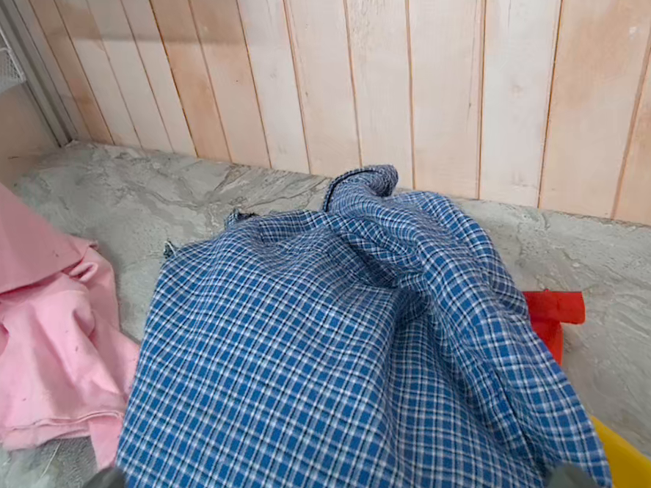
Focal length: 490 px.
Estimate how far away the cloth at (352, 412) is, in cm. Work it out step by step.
Actual size ≈ 18.2 cm
Opposite edges: (128, 412), (584, 412)
Size in the image = 584 - 128 = 456 px
Distance = focal length · actual size / size in the image = 490 · 18.2 / 456 = 19.6 cm
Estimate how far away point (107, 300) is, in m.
0.491
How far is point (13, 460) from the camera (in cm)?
38.4
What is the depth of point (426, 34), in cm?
48.9
